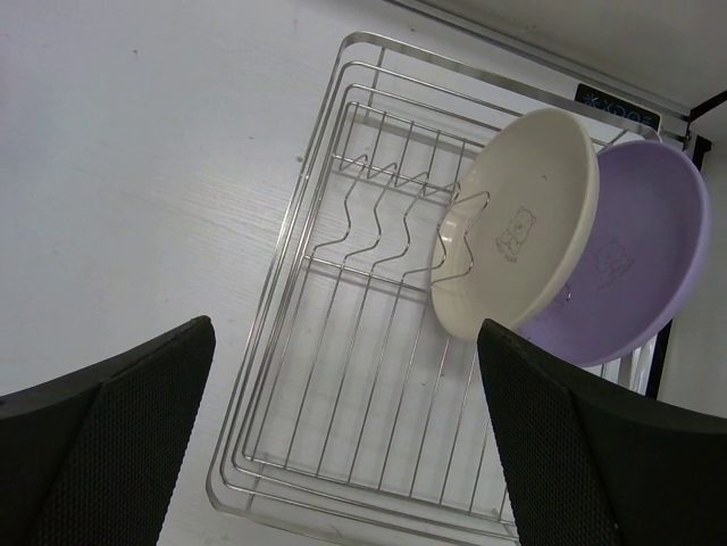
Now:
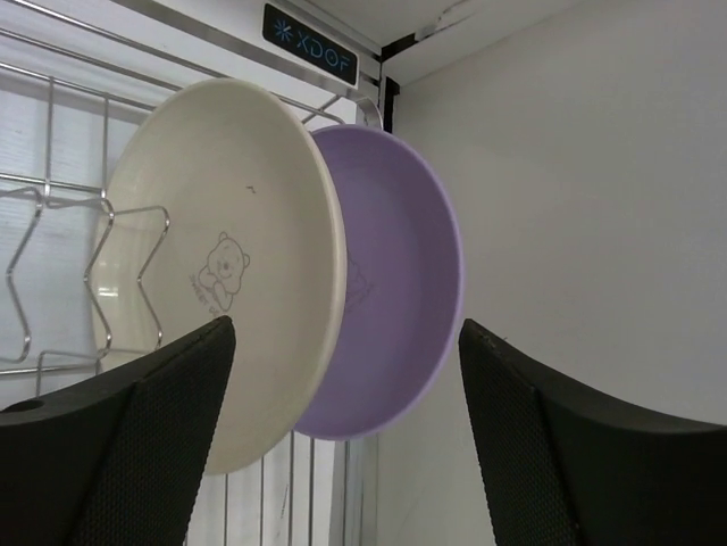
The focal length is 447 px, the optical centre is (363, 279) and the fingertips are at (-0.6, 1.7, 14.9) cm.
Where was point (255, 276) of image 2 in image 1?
[537, 230]
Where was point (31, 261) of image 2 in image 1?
[411, 221]
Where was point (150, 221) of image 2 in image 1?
[479, 200]
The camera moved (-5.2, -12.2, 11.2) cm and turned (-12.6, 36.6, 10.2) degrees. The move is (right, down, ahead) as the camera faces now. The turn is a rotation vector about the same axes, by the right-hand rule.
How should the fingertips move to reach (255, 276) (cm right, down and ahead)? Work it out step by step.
In image 1: (537, 230)
Lens distortion: small
Corrected for the turn = (537, 230) rotated by (12.6, -36.6, -10.2) degrees = (221, 121)
Disparity in y = 121 - 276 = -155 px
Pixels from centre = 121 - 279 = -158 px
Depth = (focal length * move down - pixels from centre * move ahead) / disparity = (447 * (-12.2) - (-158) * 11.2) / (-155) = (-5453.4 - (-1769.6)) / (-155) = -3683.8 / (-155) = 23.8 cm
Right of the camera = (x - centre x) * depth / focal length = (255 - 363) * 23.8 / 447 = -5.8 cm
Down from the camera = (y - centre y) * depth / focal length = (276 - 279) * 23.8 / 447 = -0.2 cm
Offset = (right, down, depth) - fingertips = (-5.8, -0.2, 23.8) - (-0.6, 1.7, 14.9) = (-5.2, -1.9, 8.9) cm
Between the fingers? no
